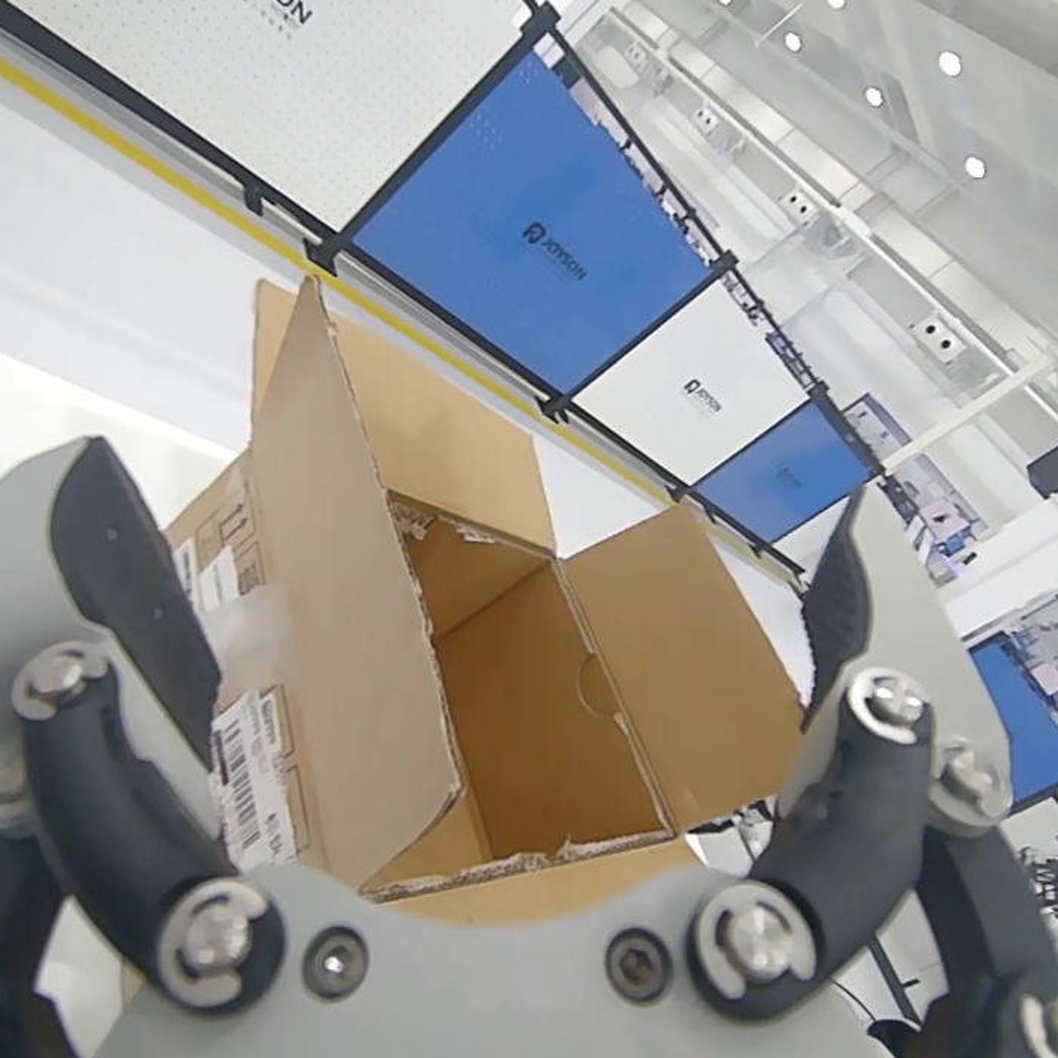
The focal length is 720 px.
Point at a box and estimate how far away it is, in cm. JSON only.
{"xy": [493, 725], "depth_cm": 60.6}
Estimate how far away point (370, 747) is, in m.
0.251
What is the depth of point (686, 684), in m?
0.537
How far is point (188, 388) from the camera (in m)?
1.705
